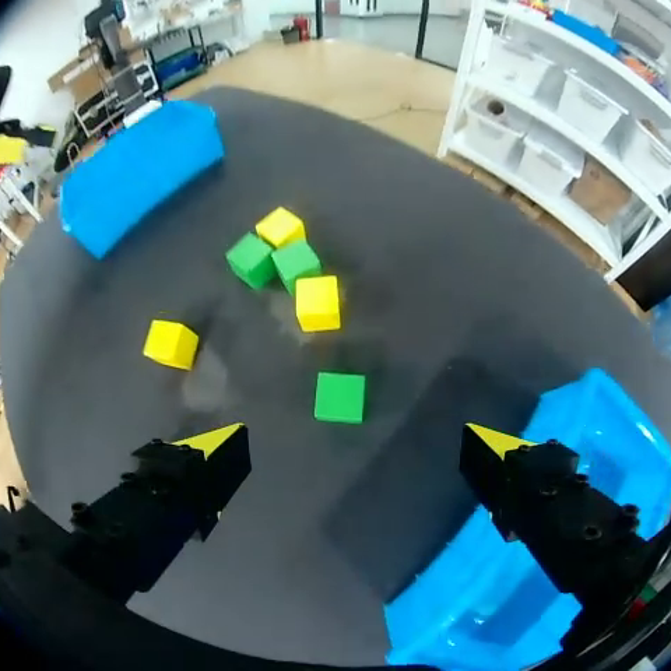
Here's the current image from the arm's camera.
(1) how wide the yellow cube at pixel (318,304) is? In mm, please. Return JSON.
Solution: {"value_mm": 30}
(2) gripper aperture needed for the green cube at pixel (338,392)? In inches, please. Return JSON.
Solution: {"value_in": 1.2}
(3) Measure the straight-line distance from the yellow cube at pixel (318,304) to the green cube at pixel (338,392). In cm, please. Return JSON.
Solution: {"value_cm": 6.3}
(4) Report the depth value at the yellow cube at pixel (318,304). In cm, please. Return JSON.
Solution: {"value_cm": 20.4}
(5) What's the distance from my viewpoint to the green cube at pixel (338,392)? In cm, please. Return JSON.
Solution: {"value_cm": 18.1}
